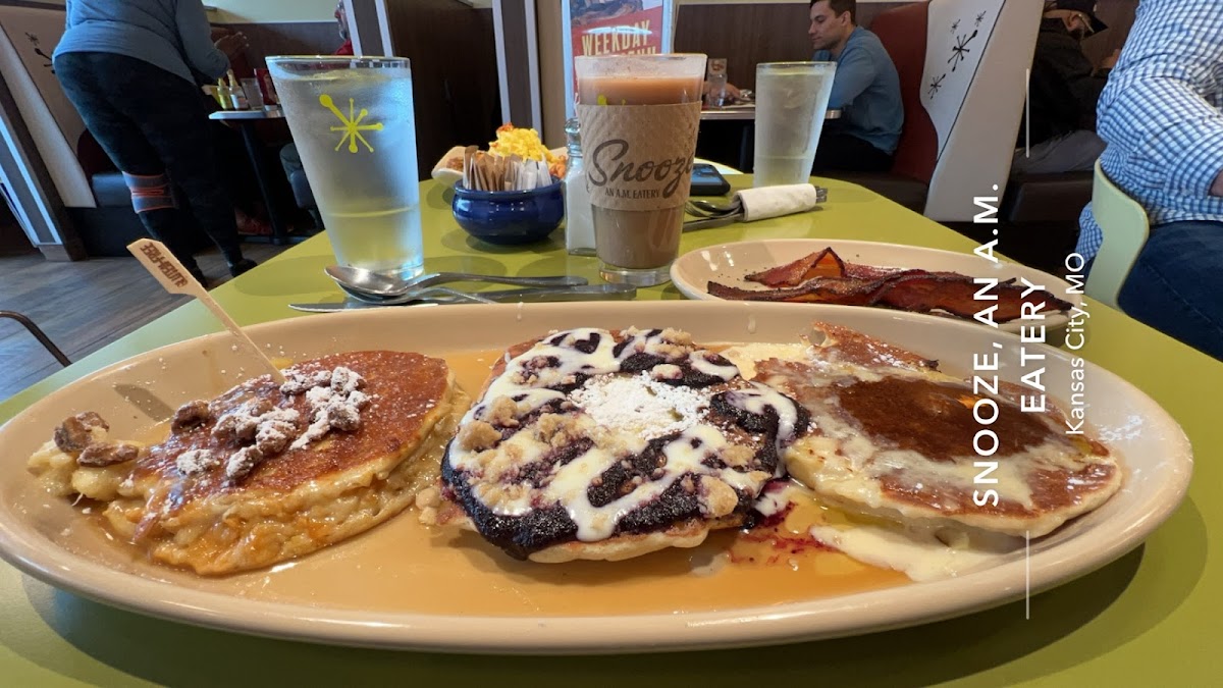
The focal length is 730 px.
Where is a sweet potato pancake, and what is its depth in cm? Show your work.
Position in the image: (271, 462)
Edges: (48, 487), (466, 407)
Size in pixels = √((466 − 48)² + (487 − 407)²) = 426 px
Real size ≈ 13.9 cm
Depth = focal length × real size ÷ size in pixels = 730 × 13.9 ÷ 426 = 23.8 cm
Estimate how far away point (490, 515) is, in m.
0.218
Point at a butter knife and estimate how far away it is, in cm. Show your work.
Position in the image: (494, 297)
Edges: (288, 306), (636, 289)
Size in pixels = √((636 − 288)² + (306 − 289)²) = 348 px
Real size ≈ 17.3 cm
Depth = focal length × real size ÷ size in pixels = 730 × 17.3 ÷ 348 = 36.3 cm
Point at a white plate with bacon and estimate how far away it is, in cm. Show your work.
Position in the image: (881, 279)
Edges: (675, 261), (1078, 302)
Size in pixels = √((1078 − 675)² + (302 − 261)²) = 405 px
Real size ≈ 20.0 cm
Depth = focal length × real size ÷ size in pixels = 730 × 20.0 ÷ 405 = 36.0 cm
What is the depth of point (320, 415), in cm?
25.0
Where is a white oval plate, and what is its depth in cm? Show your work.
Position in the image: (866, 254)
Edges: (679, 257), (1068, 283)
Size in pixels = √((1068 − 679)² + (283 − 257)²) = 390 px
Real size ≈ 20.7 cm
Depth = focal length × real size ÷ size in pixels = 730 × 20.7 ÷ 390 = 38.7 cm
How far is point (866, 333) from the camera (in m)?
0.304
